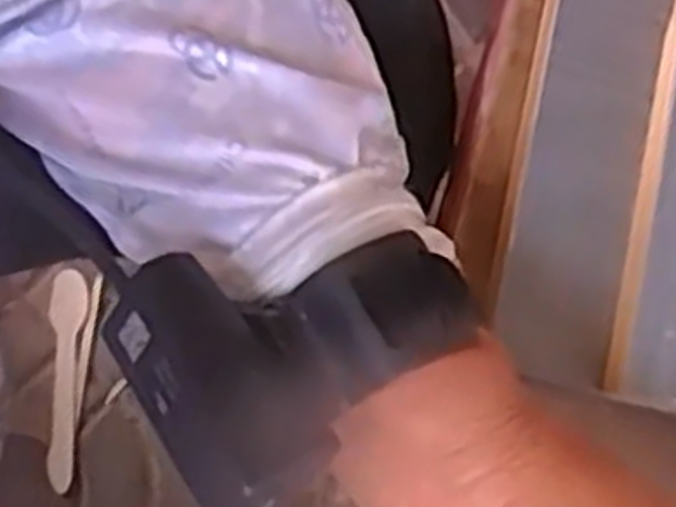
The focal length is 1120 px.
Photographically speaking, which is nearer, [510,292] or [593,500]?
[593,500]

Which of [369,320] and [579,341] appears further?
[579,341]

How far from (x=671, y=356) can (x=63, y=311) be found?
0.538m

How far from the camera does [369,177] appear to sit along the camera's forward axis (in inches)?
12.23

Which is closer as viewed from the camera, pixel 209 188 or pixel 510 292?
pixel 209 188

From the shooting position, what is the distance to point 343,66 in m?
0.321

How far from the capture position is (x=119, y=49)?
1.016 feet

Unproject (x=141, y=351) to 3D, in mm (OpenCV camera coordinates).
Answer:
(-51, 25, 288)

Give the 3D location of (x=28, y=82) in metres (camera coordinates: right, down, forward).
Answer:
(-0.090, -0.050, 0.326)

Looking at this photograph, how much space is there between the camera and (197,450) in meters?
0.270

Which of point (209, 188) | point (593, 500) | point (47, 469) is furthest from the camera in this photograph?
point (47, 469)

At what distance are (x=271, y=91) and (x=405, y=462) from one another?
106 millimetres

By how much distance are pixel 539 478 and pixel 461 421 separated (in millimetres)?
24

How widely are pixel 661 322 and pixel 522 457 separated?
8.6cm

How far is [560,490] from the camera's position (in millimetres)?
278

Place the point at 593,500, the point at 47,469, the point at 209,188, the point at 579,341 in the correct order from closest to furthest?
1. the point at 593,500
2. the point at 209,188
3. the point at 579,341
4. the point at 47,469

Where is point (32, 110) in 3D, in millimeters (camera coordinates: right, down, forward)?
(-91, -43, 334)

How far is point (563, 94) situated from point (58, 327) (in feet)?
1.672

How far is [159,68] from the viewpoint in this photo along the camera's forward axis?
1.013ft

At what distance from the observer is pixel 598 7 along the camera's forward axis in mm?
376

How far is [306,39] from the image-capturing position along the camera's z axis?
0.319 metres

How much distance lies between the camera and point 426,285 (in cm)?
29.9

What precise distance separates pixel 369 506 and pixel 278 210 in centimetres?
8.5
